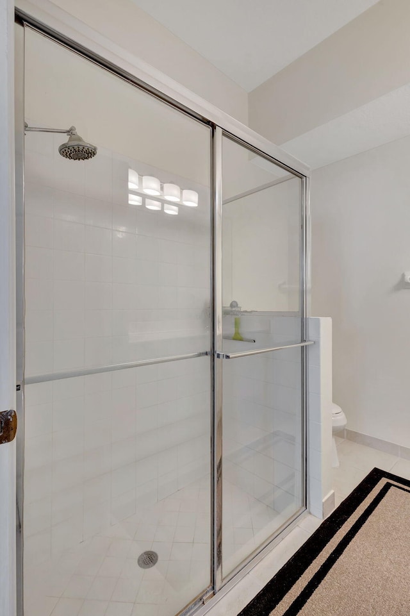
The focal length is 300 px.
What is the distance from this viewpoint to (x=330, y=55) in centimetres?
196

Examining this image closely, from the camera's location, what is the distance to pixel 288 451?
1.55 meters

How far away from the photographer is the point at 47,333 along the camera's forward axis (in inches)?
42.4

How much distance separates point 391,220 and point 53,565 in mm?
2696

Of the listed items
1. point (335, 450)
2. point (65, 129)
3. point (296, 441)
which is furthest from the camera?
point (335, 450)

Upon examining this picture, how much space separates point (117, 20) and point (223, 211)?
4.60 feet

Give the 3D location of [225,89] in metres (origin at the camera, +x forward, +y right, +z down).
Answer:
(2.29, 0.15, -1.66)

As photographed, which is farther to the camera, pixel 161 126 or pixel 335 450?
pixel 335 450

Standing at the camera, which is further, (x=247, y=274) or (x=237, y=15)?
(x=237, y=15)

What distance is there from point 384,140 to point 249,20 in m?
1.22

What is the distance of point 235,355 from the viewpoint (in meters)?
1.19

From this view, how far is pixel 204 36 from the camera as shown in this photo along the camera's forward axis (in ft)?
6.45

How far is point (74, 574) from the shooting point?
1.07 m

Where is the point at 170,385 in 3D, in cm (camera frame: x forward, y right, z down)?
(138, -16, 35)

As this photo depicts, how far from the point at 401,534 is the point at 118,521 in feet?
4.40

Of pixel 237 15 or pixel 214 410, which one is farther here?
pixel 237 15

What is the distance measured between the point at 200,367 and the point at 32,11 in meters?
1.16

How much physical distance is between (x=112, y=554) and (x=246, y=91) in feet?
10.1

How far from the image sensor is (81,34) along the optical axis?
815mm

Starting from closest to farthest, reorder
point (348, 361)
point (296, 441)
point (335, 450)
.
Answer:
point (296, 441) → point (335, 450) → point (348, 361)

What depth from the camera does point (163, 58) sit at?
1896 millimetres

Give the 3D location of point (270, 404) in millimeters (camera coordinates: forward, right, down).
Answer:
(1506, 324, 479)

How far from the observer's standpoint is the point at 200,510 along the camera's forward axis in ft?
3.95
